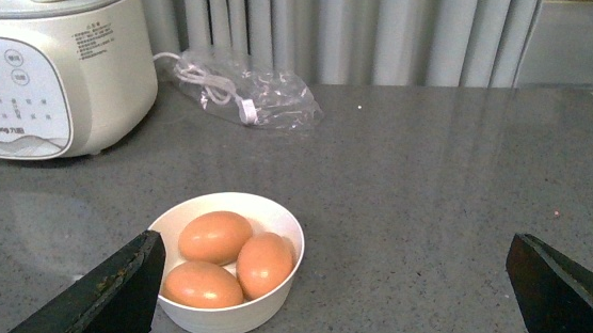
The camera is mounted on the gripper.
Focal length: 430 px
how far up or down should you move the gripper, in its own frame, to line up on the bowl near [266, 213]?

For the arm to point straight at the bowl near [266, 213], its up/down shift in the end effector's frame is 15.2cm down.

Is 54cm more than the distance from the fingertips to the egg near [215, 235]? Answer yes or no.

Yes

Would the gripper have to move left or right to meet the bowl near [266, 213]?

Measured against the claw, the bowl near [266, 213] lies left.

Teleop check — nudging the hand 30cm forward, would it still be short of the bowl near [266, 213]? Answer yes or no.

No

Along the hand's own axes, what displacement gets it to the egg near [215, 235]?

The TCP reaches the egg near [215, 235] after a tool-frame translation of 6.8cm left, 15.0cm down and 17.2cm forward.

